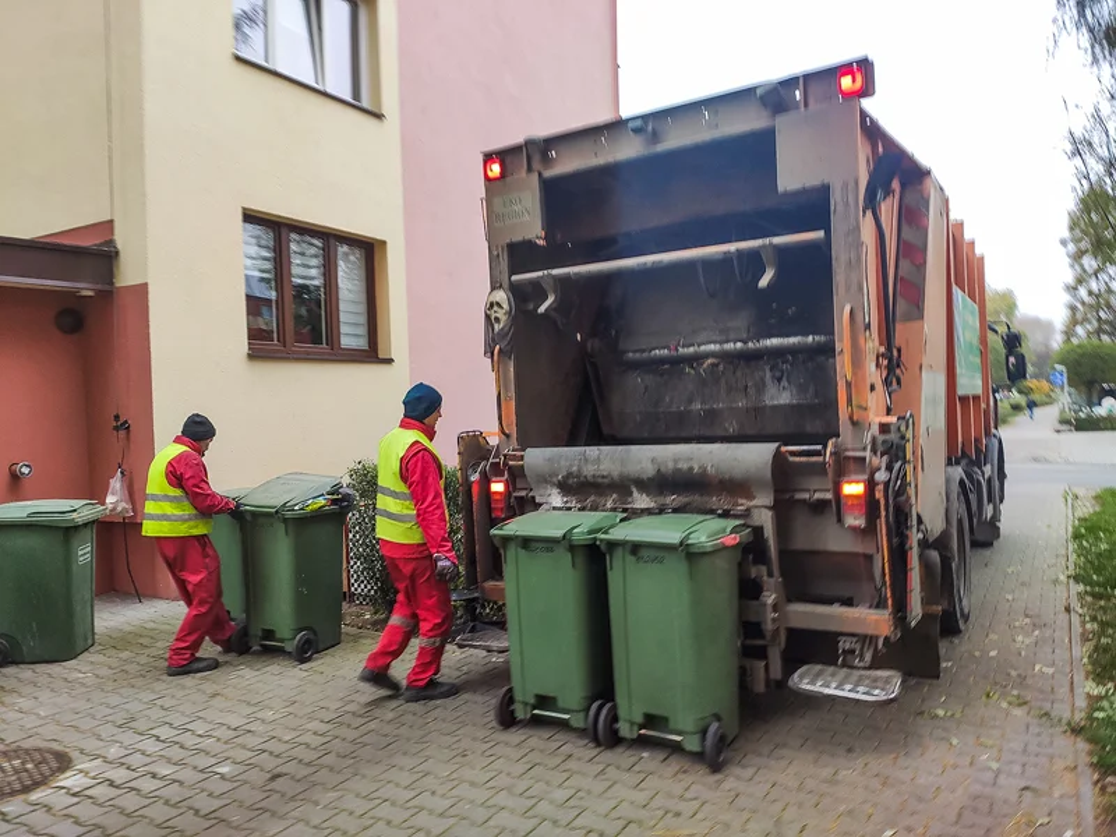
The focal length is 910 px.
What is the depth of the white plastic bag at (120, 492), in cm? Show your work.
Edges: (118, 468), (127, 517)
Physical span ≈ 37.7 cm
Span in the image = √((127 − 118)² + (517 − 468)²) = 50 px
Depth = focal length × physical span / span in the image = 910 × 37.7 / 50 = 686.1 cm
